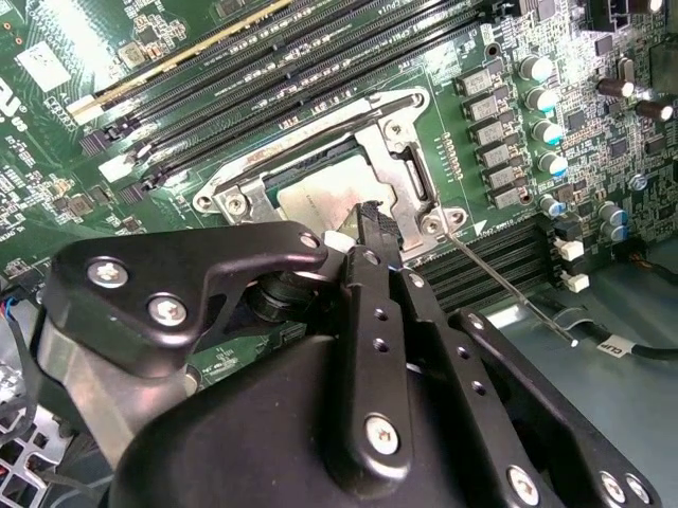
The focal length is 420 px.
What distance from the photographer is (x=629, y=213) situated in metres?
0.20

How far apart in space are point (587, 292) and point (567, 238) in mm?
47

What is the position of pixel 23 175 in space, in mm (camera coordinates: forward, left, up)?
(160, 121, 29)

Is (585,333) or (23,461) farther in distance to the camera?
(23,461)

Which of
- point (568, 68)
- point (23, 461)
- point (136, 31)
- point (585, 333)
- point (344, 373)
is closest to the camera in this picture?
point (344, 373)

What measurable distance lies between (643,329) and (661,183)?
2.70 inches

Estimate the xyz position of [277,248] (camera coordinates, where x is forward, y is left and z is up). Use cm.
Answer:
(10.6, 1.5, 0.1)

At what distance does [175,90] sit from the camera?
0.15m

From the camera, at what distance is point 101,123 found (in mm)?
152

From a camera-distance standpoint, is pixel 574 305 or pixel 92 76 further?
pixel 574 305

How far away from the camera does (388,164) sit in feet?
0.54

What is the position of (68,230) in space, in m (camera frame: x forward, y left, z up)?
(0.173, 0.112, 0.009)

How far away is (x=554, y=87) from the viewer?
0.538 ft

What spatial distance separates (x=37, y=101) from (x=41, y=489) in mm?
201

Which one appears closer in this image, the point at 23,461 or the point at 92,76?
the point at 92,76

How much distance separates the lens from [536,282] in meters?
0.21

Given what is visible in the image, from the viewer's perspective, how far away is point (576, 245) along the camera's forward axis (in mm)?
181

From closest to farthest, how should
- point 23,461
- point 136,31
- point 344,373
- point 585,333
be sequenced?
point 344,373 < point 136,31 < point 585,333 < point 23,461

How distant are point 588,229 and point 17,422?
31.0cm

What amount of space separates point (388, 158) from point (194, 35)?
8.1 centimetres

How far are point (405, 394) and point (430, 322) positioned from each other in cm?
3.2

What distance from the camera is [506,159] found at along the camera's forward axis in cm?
17.6

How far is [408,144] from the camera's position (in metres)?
0.17
